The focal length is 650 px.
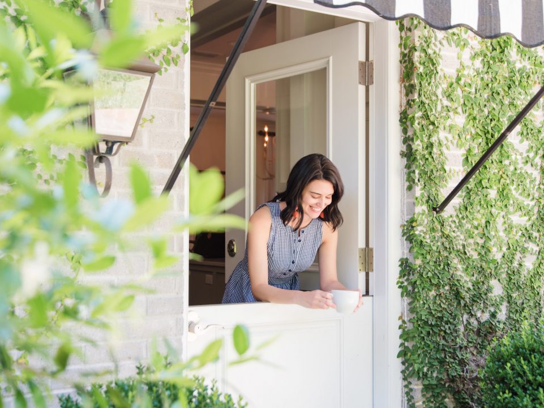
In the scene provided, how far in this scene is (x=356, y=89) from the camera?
3126mm

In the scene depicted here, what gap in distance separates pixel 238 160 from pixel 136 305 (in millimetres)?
1694

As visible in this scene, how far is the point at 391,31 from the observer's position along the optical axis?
3.07 m

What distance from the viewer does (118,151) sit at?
2205 mm

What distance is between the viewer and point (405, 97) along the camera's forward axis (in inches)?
122

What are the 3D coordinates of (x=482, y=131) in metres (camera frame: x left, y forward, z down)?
(-1.07, 3.28, -0.37)

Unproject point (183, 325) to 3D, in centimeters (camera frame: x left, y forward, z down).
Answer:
(33, 245, 46)

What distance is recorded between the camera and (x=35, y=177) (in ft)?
6.86

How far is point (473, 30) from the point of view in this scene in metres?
2.38

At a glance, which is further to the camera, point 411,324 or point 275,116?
point 275,116

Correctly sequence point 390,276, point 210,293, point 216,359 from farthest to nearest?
point 210,293
point 390,276
point 216,359

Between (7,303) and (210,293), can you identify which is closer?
(7,303)

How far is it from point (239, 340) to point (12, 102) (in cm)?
30

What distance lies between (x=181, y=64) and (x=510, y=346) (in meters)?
1.77

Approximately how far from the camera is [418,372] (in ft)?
9.98

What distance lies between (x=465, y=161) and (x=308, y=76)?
3.07ft

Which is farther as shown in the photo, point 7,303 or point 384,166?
point 384,166

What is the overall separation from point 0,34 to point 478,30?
2278 millimetres

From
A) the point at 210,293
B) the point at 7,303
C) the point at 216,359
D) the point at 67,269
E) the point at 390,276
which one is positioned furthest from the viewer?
the point at 210,293

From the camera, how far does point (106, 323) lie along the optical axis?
0.54 meters

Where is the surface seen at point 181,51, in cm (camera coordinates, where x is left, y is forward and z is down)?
(35, 248, -58)

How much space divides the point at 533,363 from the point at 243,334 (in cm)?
228

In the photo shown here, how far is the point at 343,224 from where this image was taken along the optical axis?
3189 mm
